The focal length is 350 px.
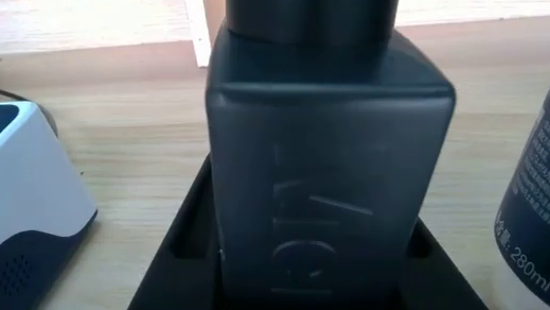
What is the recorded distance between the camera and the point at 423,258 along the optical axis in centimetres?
8.2

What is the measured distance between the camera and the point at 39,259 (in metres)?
0.136

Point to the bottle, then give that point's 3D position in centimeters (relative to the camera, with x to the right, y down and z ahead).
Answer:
(323, 190), at (0.8, 0.6, 5.8)

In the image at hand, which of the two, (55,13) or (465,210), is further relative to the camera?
(55,13)

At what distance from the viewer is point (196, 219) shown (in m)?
0.087

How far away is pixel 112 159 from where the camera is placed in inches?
8.90

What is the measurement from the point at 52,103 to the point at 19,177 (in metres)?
0.215

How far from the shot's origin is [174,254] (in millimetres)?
77

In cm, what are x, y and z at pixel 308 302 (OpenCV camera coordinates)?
(0.7, 3.2, 7.3)

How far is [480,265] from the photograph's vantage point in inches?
5.71

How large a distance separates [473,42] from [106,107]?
331 millimetres

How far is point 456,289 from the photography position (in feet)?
0.243

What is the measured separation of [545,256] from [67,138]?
0.937ft

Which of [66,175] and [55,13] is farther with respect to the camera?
[55,13]

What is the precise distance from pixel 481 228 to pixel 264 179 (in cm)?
14.5

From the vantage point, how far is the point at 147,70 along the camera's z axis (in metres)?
0.348

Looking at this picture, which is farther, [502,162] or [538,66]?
[538,66]

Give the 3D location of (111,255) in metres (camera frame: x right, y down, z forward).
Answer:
(-0.078, 0.048, 0.160)
